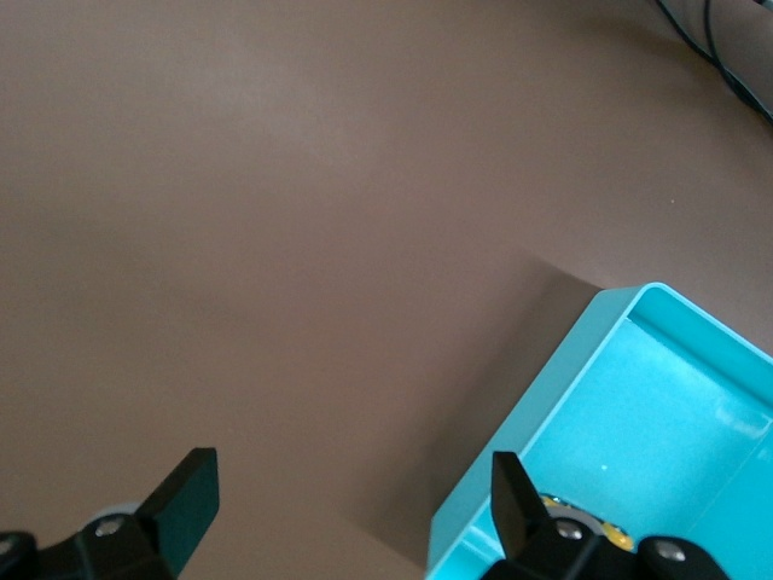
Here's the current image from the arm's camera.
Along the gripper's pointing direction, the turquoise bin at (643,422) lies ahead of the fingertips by 288mm.
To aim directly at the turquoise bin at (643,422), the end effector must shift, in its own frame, down.
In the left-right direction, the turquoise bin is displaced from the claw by 268mm right.
